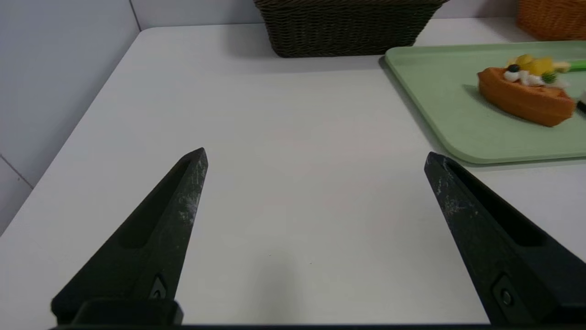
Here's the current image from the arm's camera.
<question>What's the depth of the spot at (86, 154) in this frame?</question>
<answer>It's roughly 32.3 cm from the lens.</answer>
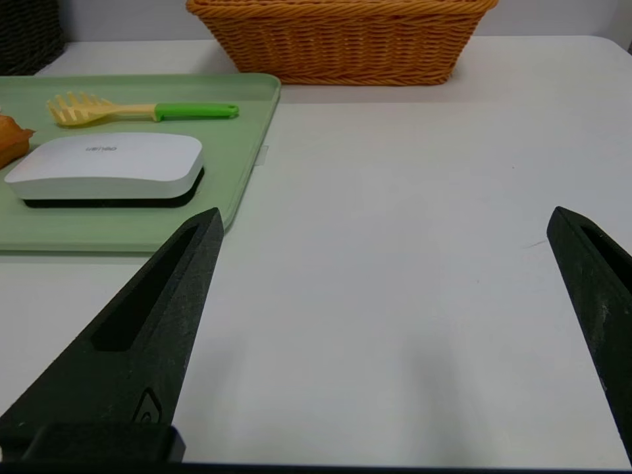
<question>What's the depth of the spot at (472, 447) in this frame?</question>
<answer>It's roughly 17.3 cm from the lens.</answer>
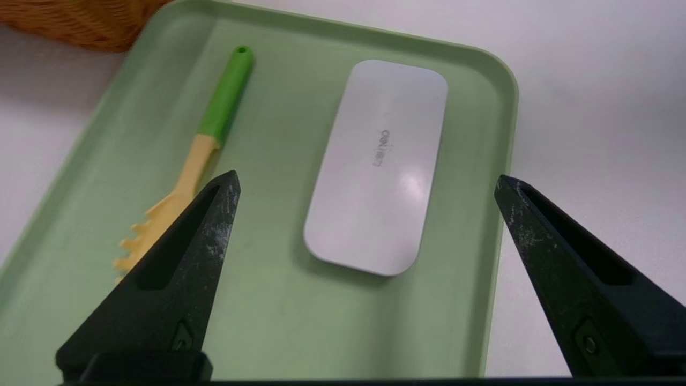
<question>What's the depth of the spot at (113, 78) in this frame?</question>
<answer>It's roughly 25.4 cm from the lens.</answer>
